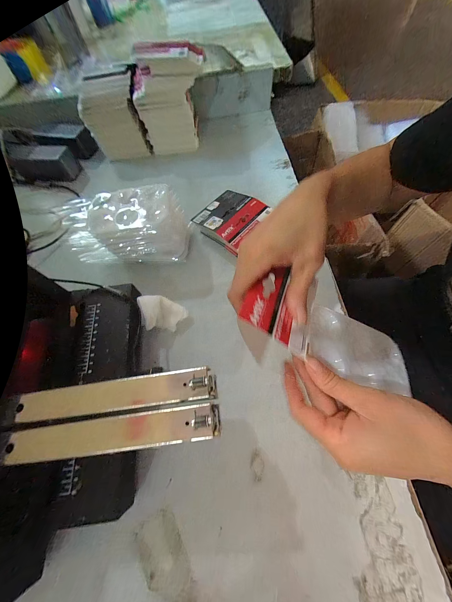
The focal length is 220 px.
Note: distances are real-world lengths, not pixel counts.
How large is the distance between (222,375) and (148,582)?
8.17 inches

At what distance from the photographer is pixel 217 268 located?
0.375m

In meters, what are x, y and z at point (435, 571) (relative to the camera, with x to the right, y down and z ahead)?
(0.199, 0.257, 0.207)

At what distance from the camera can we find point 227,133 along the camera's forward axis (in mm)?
618

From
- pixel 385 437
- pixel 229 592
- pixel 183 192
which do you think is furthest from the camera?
pixel 183 192

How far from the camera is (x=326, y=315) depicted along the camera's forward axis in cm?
23.1

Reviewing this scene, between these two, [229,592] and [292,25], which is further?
[292,25]

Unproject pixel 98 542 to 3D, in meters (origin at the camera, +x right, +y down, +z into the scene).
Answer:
(-0.136, 0.257, 0.232)

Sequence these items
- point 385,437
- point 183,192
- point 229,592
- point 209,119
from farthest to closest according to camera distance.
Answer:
1. point 209,119
2. point 183,192
3. point 229,592
4. point 385,437

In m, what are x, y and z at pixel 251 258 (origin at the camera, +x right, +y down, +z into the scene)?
(0.021, -0.035, 0.179)

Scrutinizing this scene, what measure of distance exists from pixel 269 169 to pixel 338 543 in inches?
23.19

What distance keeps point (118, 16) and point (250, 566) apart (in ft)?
4.912

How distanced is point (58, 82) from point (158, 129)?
36.6 cm

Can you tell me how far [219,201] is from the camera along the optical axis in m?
0.395

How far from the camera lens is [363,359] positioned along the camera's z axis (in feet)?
0.730

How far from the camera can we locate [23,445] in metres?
0.184

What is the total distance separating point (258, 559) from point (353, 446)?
179 mm

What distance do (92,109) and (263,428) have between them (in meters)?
0.653

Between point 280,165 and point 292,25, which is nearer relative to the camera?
point 280,165

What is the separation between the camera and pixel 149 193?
33.5 centimetres

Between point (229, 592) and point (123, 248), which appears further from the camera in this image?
point (123, 248)

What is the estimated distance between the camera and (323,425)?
164mm

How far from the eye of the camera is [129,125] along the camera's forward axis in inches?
18.62
